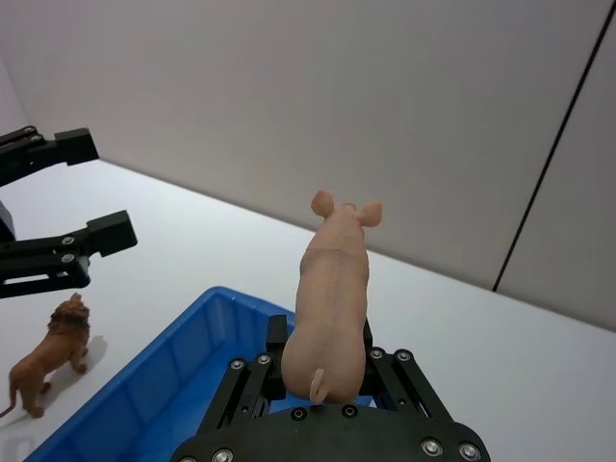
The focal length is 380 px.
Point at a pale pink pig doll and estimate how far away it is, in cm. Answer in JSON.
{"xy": [323, 356], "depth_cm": 13.0}
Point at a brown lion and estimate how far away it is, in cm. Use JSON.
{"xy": [64, 342], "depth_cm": 34.0}
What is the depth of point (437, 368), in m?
0.384
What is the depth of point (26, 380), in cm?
31.6
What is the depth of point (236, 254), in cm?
51.8
